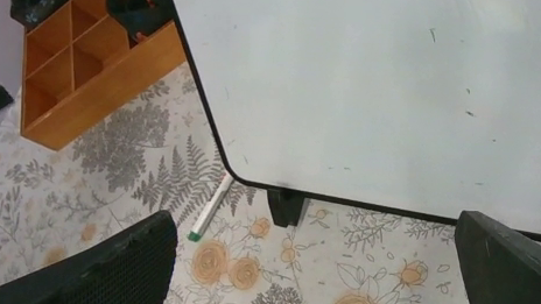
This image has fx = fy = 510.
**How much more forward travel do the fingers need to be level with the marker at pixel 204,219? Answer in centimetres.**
16.7 centimetres.

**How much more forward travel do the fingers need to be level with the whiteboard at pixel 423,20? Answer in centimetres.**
14.0 centimetres.

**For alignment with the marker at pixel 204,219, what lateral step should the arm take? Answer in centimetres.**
Left by 10.3 centimetres.

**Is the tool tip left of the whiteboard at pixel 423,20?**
Yes.

